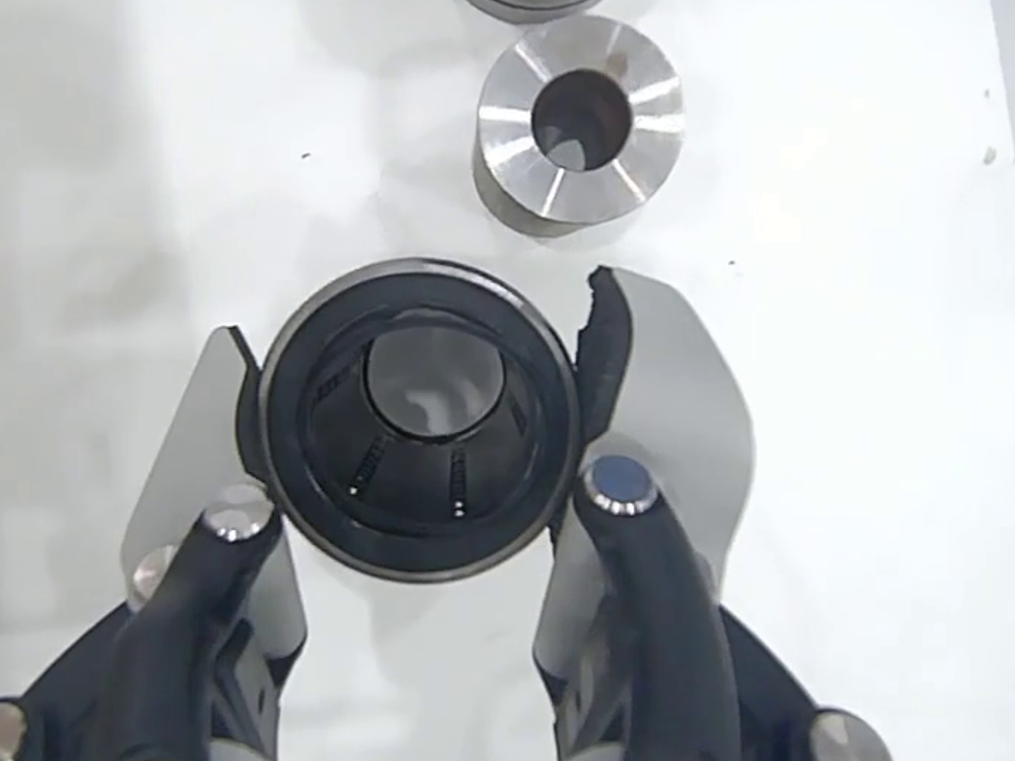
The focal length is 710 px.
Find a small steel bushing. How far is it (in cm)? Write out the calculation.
Location: (578, 128)
Edge pixels: (476, 138), (682, 104)
Size in the image = √((682 − 476)² + (138 − 104)²) = 209 px
Physical size ≈ 3.8 cm
Depth = focal length × physical size ÷ size in the image = 710 × 3.8 ÷ 209 = 12.9 cm
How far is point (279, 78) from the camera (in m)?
0.181
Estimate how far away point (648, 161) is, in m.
0.128
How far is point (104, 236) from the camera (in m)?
0.186
